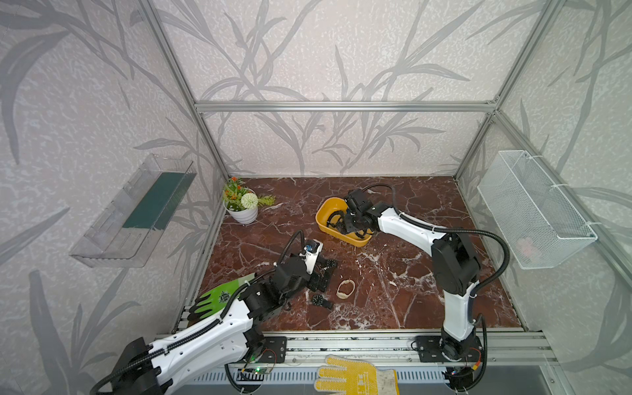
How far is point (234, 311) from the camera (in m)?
0.525
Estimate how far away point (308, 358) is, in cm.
73.8
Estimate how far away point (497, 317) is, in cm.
81.6
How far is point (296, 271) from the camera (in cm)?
57.5
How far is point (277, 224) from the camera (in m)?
1.053
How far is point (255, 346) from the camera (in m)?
0.647
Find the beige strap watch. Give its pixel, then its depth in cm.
(342, 295), 83.9 cm
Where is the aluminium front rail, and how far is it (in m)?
(261, 349), 0.663 m
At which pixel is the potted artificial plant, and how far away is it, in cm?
(241, 203), 94.0 cm
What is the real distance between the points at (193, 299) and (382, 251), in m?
0.717
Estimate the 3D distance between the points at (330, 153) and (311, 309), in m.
0.687
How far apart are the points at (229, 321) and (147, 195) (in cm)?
48.3
